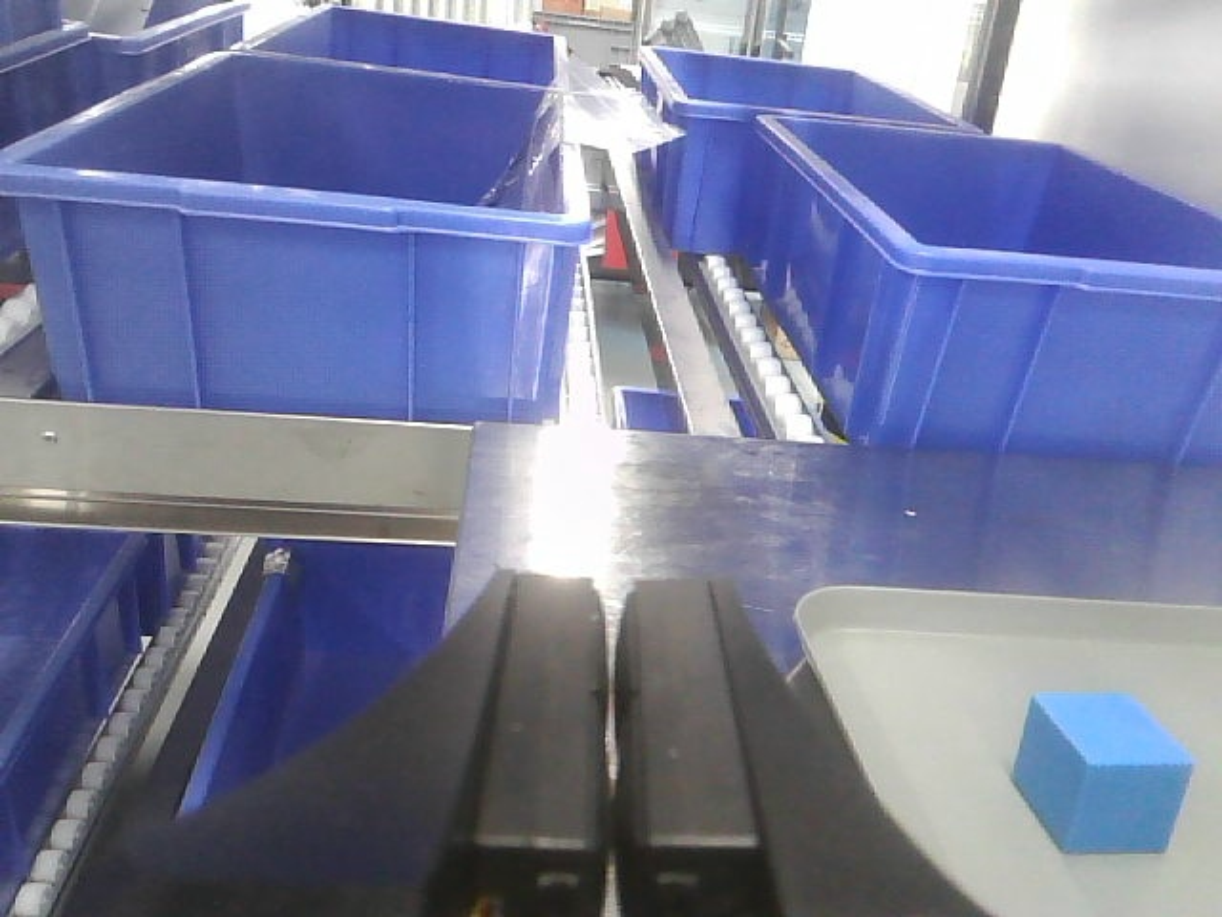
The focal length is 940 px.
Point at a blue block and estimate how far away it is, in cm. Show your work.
Position in the image: (1106, 770)
Endpoints: (1102, 694), (1102, 853)
Size in the image = 853 − 694 = 159 px
Physical size ≈ 5.0 cm
Depth = focal length × physical size ÷ size in the image = 940 × 5.0 ÷ 159 = 29.6 cm
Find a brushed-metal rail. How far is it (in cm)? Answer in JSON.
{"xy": [231, 469], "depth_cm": 64.7}
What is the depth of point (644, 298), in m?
0.902
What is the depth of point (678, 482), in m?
0.566
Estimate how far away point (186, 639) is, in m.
1.264
